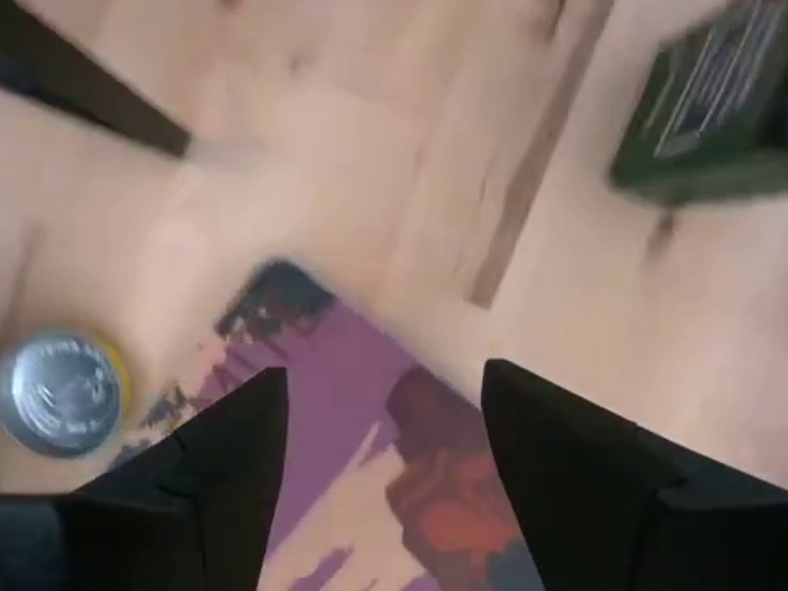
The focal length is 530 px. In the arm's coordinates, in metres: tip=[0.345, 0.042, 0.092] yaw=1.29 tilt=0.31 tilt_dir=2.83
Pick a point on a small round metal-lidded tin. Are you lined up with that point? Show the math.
Small round metal-lidded tin: pixel (59, 376)
Where the gripper would land: (361, 343)
Gap right in the picture ~ -0.117 m
Gap up in the picture ~ -0.012 m
Picture right, in the arm's axes = (cos(yaw), sin(yaw)) = (cos(1.29), sin(1.29)) = (0.277, 0.961)
Picture up, in the arm's axes = (-sin(yaw), cos(yaw)) = (-0.961, 0.277)
Move = gap right * picture right + gap up * picture up = -0.117 * (0.277, 0.961) + (-0.012) * (-0.961, 0.277) = (-0.021, -0.116) m
New position = tip + move = (0.345, 0.042) + (-0.021, -0.116) = (0.324, -0.074) m
Length of the move = sqrt((-0.021)**2 + (-0.116)**2) = 0.118 m
Lined up (within 0.02 m)? 0.118 >= 0.02, so no
